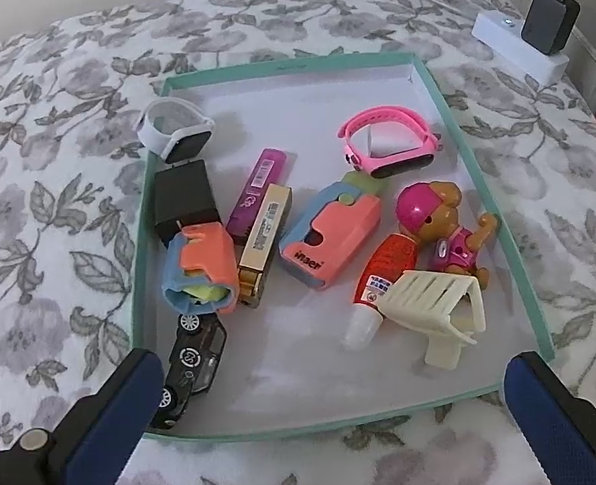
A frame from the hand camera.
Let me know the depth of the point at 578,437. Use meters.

0.063 meters

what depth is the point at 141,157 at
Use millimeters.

329 millimeters

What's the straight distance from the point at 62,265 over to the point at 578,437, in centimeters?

31.9 centimeters

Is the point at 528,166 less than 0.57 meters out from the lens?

yes

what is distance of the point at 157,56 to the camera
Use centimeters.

40.6 centimeters

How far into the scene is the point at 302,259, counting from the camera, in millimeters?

242 millimeters

